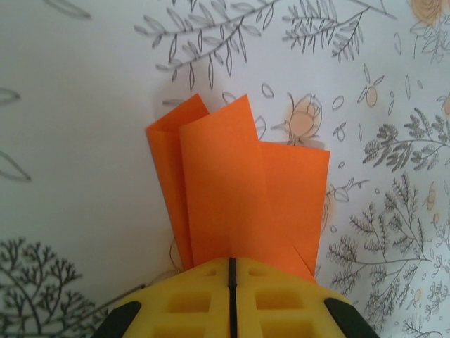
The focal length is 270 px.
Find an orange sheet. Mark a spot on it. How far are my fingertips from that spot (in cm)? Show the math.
Where the fingertips would meet: pixel (232, 269), depth ≈ 9.4 cm
Orange sheet: pixel (244, 196), depth ≈ 8.8 cm
Forward = object depth - fingertip depth = 8.8 - 9.4 = -0.6 cm
Right of the fingertips ≈ 0.4 cm
Down from the fingertips ≈ -2.6 cm
Total distance = sqrt(forward^2 + right^2 + down^2) = sqrt((-0.6)^2 + 0.4^2 + (-2.6)^2) = 2.7 cm
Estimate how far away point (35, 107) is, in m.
0.06
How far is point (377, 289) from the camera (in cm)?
15.6
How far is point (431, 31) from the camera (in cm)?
15.3
